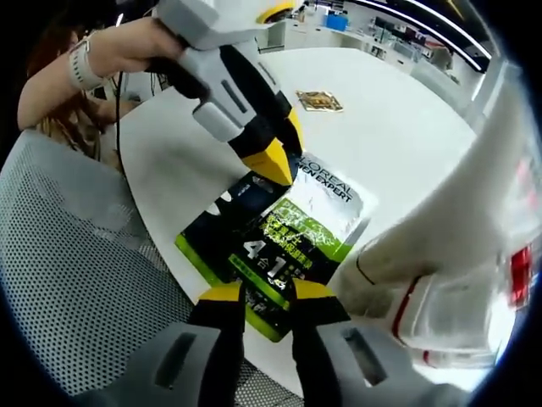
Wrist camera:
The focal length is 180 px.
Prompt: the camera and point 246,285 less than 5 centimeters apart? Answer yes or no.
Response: no

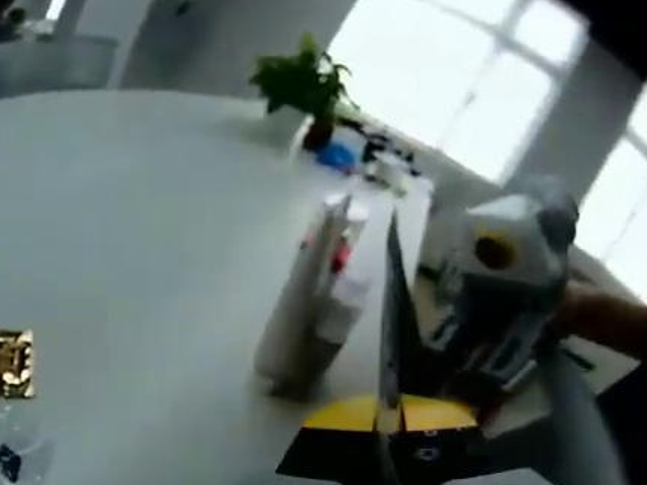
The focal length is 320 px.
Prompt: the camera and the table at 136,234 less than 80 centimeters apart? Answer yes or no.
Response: yes

